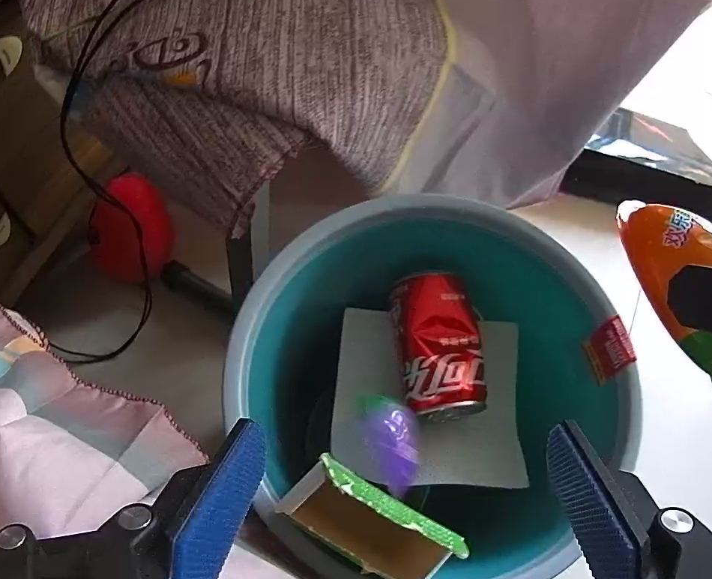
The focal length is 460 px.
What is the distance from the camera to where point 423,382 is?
0.907 feet

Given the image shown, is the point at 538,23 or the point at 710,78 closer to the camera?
the point at 538,23

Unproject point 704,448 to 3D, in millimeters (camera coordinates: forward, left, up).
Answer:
(593, -600, -273)

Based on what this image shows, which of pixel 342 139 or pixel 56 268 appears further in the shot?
pixel 56 268

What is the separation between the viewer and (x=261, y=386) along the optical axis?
0.857ft

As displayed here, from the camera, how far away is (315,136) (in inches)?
10.67

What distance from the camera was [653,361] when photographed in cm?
67.5

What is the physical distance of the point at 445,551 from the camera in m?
0.153

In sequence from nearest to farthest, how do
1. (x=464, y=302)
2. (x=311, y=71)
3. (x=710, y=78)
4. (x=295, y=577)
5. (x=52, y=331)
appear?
(x=295, y=577)
(x=311, y=71)
(x=464, y=302)
(x=52, y=331)
(x=710, y=78)

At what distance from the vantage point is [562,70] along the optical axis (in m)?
0.403

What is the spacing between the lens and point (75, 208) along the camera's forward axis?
22.73 inches

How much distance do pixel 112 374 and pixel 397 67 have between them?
592 mm

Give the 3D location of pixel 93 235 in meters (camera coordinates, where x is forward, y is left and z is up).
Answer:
(0.606, 0.395, 0.084)

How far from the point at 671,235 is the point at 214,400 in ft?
2.002

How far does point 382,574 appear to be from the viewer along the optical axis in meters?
0.162

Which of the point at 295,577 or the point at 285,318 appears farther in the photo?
the point at 285,318

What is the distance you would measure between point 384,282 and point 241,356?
5.36 inches

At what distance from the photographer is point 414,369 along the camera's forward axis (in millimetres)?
283

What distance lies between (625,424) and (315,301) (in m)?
0.209

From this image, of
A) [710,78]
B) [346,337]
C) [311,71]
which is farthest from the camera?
[710,78]

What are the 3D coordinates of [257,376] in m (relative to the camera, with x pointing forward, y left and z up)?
(0.248, 0.055, -0.048)

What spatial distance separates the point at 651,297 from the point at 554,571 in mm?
153

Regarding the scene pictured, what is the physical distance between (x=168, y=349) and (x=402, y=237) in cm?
49.3
